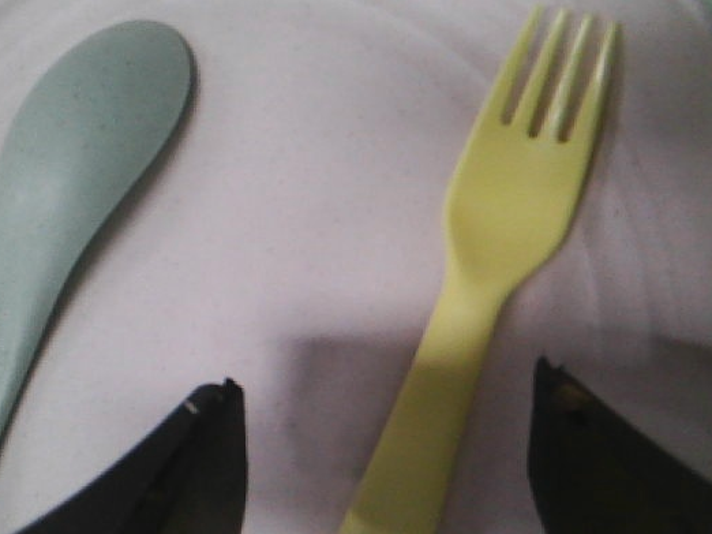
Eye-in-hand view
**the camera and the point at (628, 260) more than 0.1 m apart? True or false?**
true

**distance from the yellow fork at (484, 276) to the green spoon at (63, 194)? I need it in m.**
roughly 0.093 m

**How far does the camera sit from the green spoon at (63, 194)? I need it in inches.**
roughly 5.9 in

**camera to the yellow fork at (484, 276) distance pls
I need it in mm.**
roughly 137 mm

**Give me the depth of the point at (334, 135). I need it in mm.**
roughly 152 mm

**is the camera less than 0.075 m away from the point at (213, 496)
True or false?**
false

